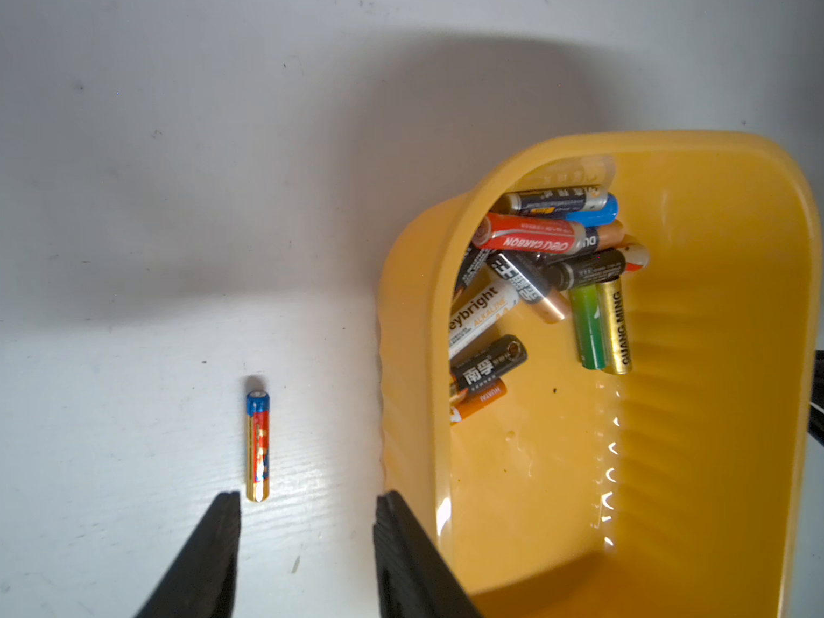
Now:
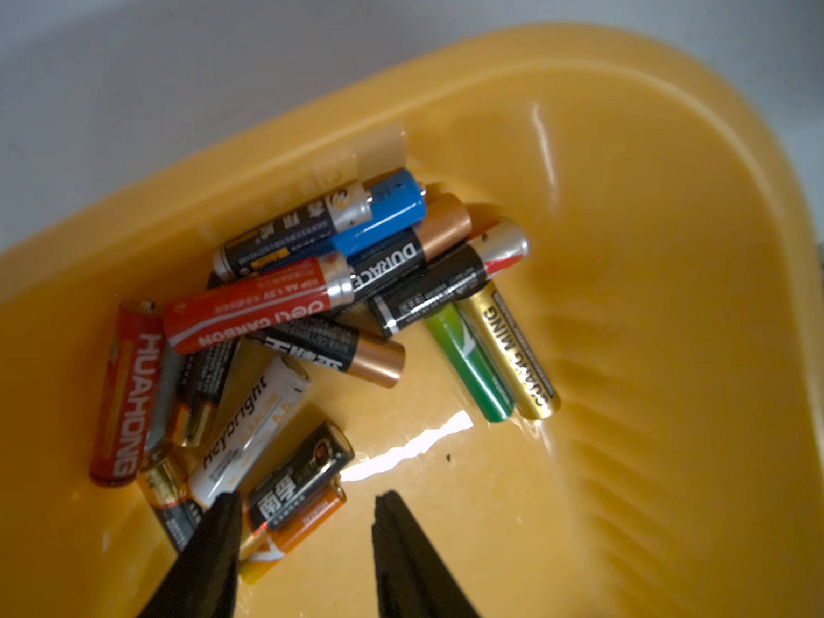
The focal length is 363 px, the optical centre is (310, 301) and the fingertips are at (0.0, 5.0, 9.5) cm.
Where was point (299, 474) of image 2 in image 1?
[496, 360]
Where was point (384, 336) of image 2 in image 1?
[560, 289]
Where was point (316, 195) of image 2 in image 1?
[580, 184]
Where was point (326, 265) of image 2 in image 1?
[574, 226]
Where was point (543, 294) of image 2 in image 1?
[635, 298]
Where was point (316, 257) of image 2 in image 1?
[567, 220]
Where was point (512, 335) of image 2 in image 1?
[622, 314]
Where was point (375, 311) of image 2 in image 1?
[563, 271]
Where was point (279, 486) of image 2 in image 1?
[480, 365]
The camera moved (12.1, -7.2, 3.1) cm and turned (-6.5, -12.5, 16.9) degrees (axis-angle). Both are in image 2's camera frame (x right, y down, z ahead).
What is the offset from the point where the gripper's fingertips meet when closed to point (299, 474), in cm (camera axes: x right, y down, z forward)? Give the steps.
Same point in image 1: (496, 360)
Lens distortion: small
Corrected for the turn = (496, 360) rotated by (6.5, 12.5, -16.9) degrees = (613, 247)
Shift in x = 613 − 299 = 314 px
Pixels from centre = 613 − 310 = 303 px
Depth = (focal length × move right − pixels from centre × move ahead) ÷ shift = (363 × 12.1 − 303 × 3.1) ÷ 314 = (4392.3 − 939.3) ÷ 314 = 3453 ÷ 314 = 11.0 cm
Right of the camera ≈ -0.3 cm
Down from the camera ≈ 4.9 cm
From the fingertips = (right, down, depth) − fingertips = (-0.3, 4.9, 11.0) − (0.0, 5.0, 9.5) = (-0.3, -0.1, 1.5) cm
Between the fingers? maybe
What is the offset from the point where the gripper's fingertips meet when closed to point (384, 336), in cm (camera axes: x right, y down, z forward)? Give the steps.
Same point in image 1: (560, 289)
Lens distortion: small
Corrected for the turn = (560, 289) rotated by (6.5, 12.5, -16.9) degrees = (682, 138)
Shift in x = 682 − 384 = 298 px
Pixels from centre = 682 − 310 = 372 px
Depth = (focal length × move right − pixels from centre × move ahead) ÷ shift = (363 × 12.1 − 372 × 3.1) ÷ 298 = (4392.3 − 1153.2) ÷ 298 = 3239.1 ÷ 298 = 10.9 cm
Right of the camera = (x − centre x) × depth ÷ focal length = (384 − 310) × 10.9 ÷ 363 = 2.2 cm
Down from the camera = (y − centre y) × depth ÷ focal length = (336 − 301) × 10.9 ÷ 363 = 1.1 cm
From the fingertips = (right, down, depth) − fingertips = (2.2, 1.1, 10.9) − (0.0, 5.0, 9.5) = (2.2, -3.9, 1.4) cm
Between the fingers? no
